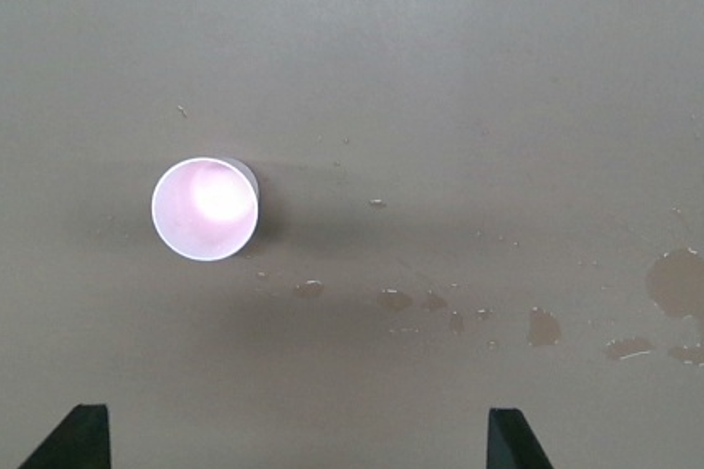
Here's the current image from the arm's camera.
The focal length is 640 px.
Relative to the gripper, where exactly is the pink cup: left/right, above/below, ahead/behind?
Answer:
The hand-frame displacement from the fingertips to the pink cup is 0.102 m left, 0.016 m up and 0.369 m forward.
